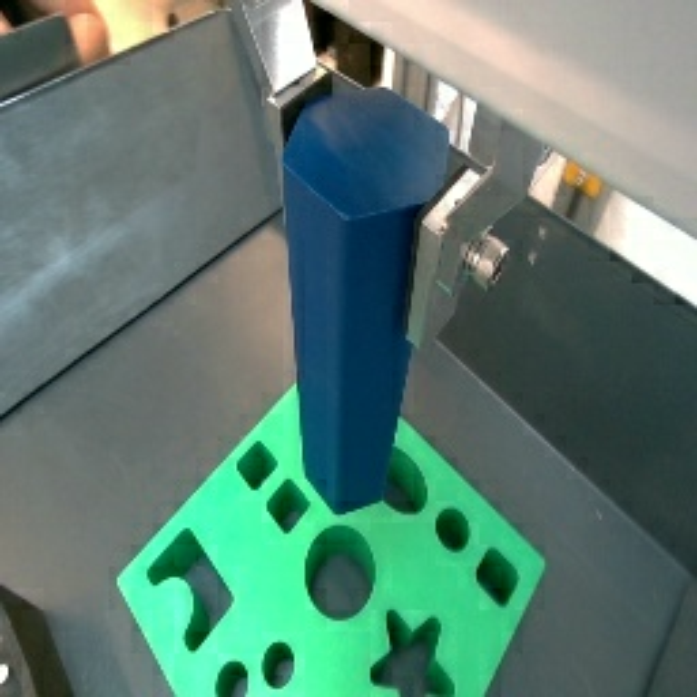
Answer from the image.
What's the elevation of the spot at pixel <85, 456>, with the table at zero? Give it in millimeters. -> 0 mm.
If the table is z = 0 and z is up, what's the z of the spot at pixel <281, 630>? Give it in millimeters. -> 50 mm.
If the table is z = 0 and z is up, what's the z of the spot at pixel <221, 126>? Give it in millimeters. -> 77 mm.
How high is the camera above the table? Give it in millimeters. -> 371 mm.
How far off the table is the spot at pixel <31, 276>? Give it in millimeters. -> 63 mm.
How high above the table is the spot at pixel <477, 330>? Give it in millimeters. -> 42 mm.
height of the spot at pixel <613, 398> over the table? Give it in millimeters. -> 77 mm.
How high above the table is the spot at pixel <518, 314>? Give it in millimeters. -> 82 mm.
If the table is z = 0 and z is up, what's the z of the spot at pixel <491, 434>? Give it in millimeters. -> 0 mm.
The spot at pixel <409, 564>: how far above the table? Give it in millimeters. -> 49 mm.
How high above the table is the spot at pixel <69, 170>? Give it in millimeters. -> 106 mm.
